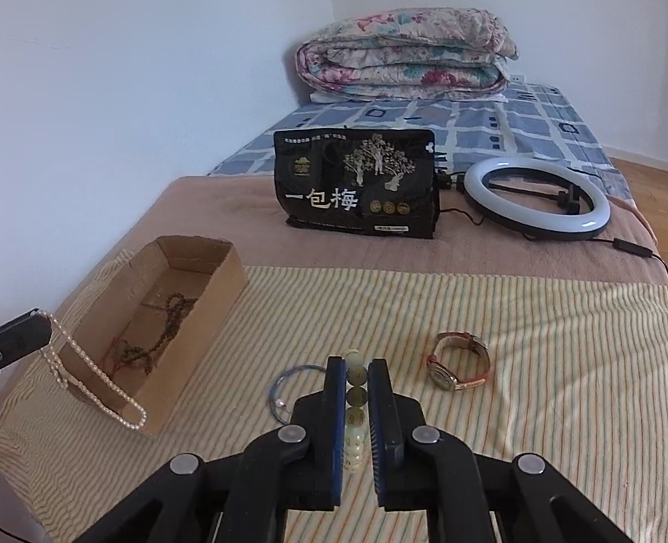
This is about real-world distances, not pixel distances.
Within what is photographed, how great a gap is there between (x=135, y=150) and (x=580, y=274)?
85.9cm

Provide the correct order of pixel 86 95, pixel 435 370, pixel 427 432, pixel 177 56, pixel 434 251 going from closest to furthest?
1. pixel 427 432
2. pixel 435 370
3. pixel 434 251
4. pixel 86 95
5. pixel 177 56

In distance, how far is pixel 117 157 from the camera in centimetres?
60.8

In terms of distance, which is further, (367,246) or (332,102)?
(332,102)

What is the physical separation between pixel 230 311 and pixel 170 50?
0.689 meters

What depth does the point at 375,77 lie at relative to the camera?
1.035 meters

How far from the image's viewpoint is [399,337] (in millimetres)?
349

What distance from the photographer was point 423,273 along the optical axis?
0.408 metres

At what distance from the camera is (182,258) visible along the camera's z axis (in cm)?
48.9

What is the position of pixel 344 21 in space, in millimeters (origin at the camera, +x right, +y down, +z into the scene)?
(27, -851, 954)

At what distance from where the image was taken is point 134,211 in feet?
2.231

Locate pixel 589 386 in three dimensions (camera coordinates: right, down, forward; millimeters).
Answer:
(245, 110, 253)

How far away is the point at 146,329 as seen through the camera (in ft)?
1.371

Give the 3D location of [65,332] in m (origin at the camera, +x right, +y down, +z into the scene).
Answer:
(-0.459, 0.101, 0.452)

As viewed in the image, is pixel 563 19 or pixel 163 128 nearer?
pixel 163 128

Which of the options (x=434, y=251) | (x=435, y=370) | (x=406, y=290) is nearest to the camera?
(x=435, y=370)

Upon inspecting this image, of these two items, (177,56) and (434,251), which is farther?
(177,56)

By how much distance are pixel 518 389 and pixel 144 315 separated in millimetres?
475

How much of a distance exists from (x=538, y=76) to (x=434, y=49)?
66.8 centimetres

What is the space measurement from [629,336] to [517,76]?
1428mm

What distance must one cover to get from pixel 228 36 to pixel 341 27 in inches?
15.22

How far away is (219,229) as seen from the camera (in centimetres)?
58.4

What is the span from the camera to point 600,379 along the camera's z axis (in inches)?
9.92
